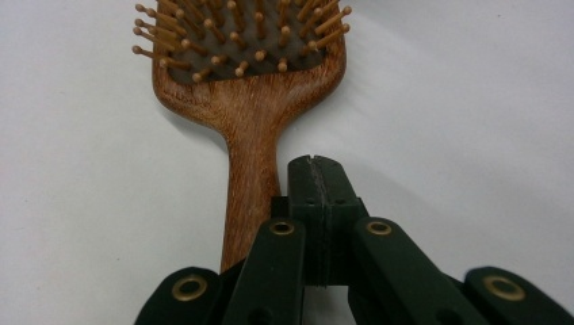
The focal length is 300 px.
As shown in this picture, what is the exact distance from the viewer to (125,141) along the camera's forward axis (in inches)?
5.14

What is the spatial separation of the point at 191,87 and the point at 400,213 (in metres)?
0.10

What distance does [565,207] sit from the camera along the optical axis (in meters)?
0.11

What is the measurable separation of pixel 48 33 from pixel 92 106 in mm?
60

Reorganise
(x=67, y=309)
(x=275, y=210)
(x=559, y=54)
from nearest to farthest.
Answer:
1. (x=275, y=210)
2. (x=67, y=309)
3. (x=559, y=54)

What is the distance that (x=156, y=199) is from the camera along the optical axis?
0.12 meters

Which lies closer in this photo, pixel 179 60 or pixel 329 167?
pixel 329 167

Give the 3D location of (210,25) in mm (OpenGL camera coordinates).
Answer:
(-29, 52, -111)

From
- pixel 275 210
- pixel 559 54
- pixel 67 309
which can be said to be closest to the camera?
pixel 275 210

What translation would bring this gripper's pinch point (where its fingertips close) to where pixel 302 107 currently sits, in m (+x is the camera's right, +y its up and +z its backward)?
(-0.003, 0.028, -0.003)

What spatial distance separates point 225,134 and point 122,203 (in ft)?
0.17

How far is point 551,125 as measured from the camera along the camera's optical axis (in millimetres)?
120

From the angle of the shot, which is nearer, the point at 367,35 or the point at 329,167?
the point at 329,167

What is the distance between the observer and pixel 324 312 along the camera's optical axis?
0.10 meters

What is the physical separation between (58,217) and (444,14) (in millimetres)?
198

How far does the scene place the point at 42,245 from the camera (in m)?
0.12

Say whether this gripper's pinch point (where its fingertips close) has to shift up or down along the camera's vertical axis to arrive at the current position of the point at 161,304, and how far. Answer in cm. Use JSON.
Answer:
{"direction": "down", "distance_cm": 1.9}

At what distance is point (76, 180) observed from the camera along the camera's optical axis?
0.411ft

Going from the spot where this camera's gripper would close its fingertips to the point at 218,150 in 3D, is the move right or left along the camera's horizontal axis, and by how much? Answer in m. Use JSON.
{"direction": "left", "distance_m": 0.038}

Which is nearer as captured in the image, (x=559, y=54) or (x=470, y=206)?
(x=470, y=206)

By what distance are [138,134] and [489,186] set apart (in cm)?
14.7

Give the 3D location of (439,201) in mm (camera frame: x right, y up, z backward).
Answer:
(58, -15, -112)

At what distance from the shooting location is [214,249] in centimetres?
11.1

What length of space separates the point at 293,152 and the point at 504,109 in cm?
9.1

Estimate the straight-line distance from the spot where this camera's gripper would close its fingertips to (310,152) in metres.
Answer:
0.01

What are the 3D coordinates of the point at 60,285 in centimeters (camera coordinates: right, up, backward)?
(-8.5, -4.6, -11.0)

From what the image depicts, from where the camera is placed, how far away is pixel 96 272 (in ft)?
0.36
